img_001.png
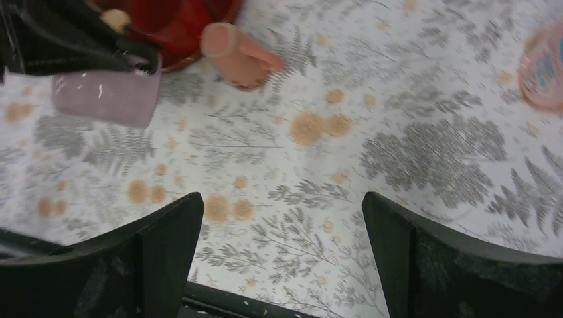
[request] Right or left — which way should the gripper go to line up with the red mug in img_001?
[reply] left
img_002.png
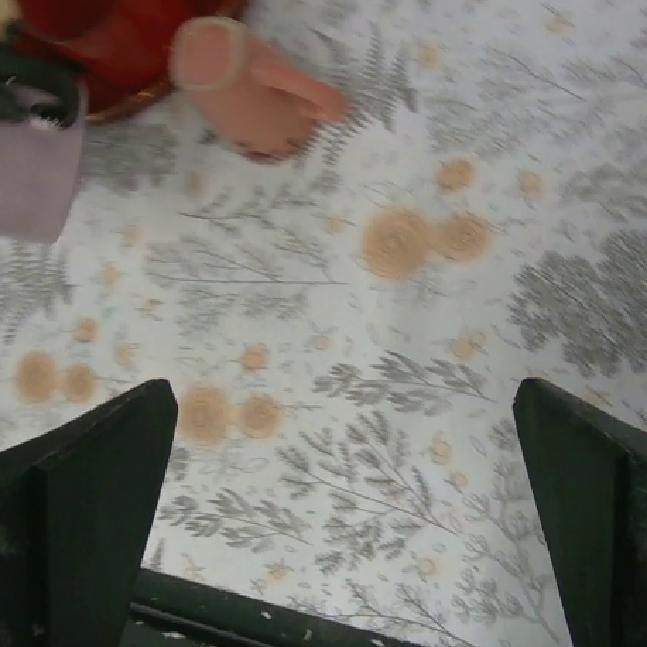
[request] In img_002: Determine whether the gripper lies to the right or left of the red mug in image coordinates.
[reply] right
